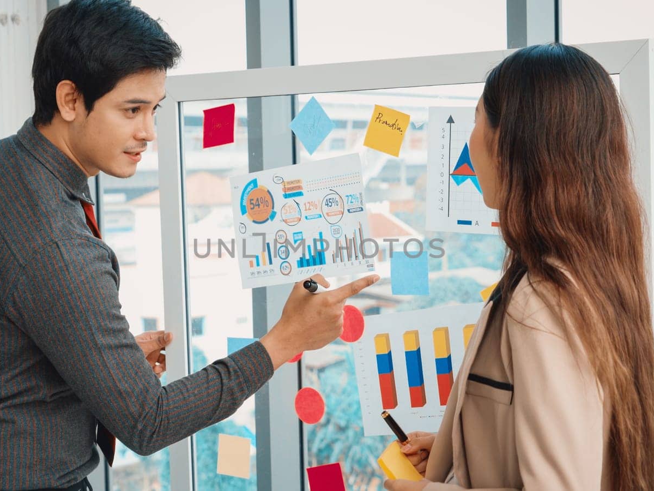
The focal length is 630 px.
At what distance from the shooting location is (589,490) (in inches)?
31.4

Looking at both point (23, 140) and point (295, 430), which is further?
point (295, 430)

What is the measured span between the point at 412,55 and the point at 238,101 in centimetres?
74

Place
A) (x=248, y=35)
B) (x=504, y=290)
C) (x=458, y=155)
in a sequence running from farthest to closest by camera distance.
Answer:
1. (x=248, y=35)
2. (x=458, y=155)
3. (x=504, y=290)

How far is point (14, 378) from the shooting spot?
1.02 metres

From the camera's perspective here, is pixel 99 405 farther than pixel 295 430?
No

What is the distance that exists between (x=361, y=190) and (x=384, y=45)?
79 cm

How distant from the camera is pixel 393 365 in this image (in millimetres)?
1416

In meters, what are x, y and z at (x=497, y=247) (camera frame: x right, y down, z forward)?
(0.37, 0.00, 1.37)

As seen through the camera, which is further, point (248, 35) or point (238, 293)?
point (248, 35)

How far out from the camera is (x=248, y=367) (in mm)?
1102

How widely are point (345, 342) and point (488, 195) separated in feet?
1.92

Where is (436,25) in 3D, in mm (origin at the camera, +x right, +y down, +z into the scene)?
(339, -679, 1955)

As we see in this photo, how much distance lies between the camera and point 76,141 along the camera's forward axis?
1.09 meters

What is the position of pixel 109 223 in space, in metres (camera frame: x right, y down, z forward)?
(-0.82, -0.08, 2.37)

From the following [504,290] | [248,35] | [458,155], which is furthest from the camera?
[248,35]

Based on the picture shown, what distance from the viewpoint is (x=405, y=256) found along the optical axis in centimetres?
142

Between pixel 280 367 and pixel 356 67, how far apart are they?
0.72 meters

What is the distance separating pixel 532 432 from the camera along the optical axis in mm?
798

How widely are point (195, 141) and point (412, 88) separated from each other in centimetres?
54

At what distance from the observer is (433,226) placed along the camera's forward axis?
140 cm

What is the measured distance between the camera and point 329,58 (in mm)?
2053

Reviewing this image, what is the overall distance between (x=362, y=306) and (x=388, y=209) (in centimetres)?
23
